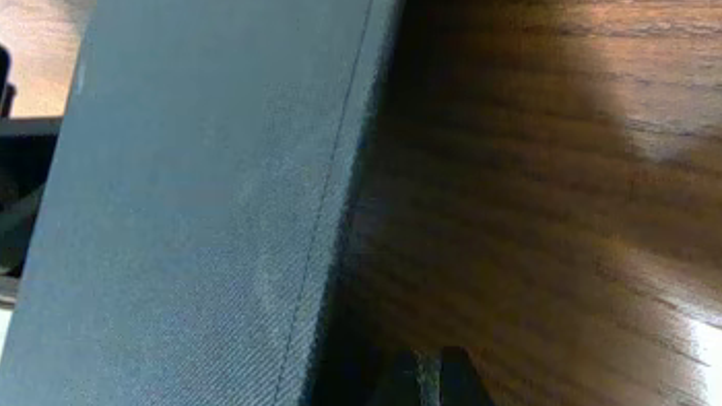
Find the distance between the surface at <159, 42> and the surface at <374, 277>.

8.2 cm.

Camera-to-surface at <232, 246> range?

11.6 cm.

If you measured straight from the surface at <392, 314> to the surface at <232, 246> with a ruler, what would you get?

5.8 cm.

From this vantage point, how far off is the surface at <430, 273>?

14.3 cm.

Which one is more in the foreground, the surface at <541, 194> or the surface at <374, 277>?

The surface at <541, 194>.

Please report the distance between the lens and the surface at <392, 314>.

16.2 cm.

